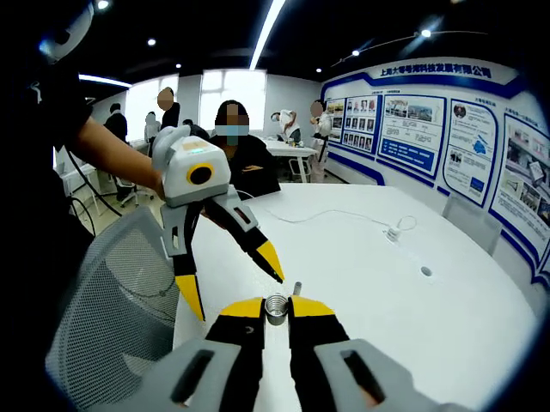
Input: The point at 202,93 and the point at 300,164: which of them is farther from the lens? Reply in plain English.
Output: Of the pair the point at 202,93 and the point at 300,164, the one farther out is the point at 202,93.
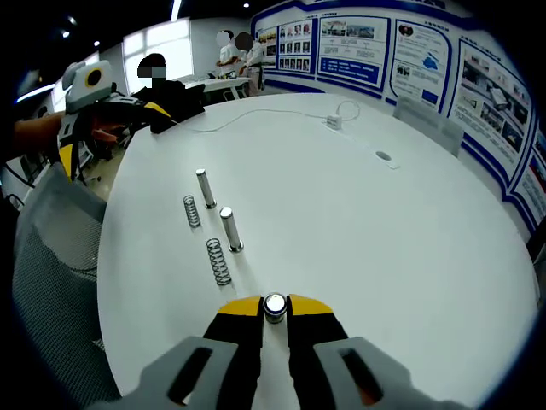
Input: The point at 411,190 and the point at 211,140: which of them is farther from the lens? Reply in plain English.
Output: Of the pair the point at 411,190 and the point at 211,140, the one farther out is the point at 211,140.
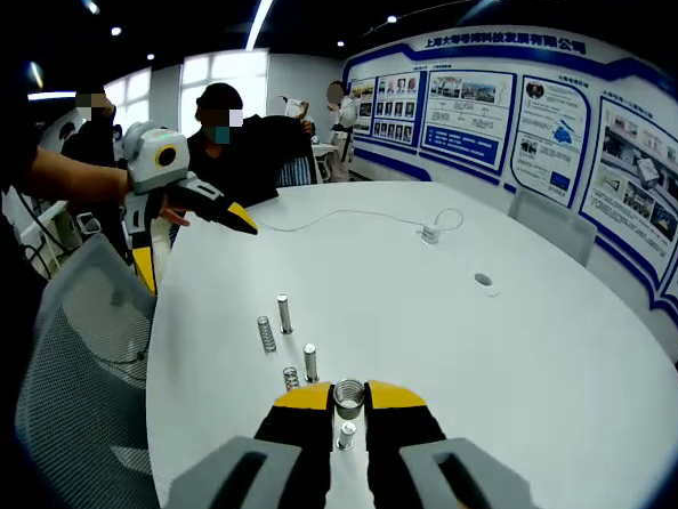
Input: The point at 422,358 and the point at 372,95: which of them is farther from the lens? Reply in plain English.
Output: Of the pair the point at 422,358 and the point at 372,95, the one farther out is the point at 372,95.
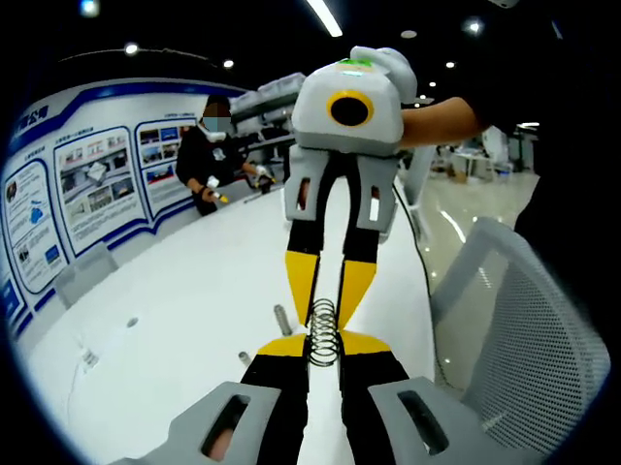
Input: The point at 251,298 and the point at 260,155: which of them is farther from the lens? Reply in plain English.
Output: Of the pair the point at 251,298 and the point at 260,155, the one farther out is the point at 260,155.
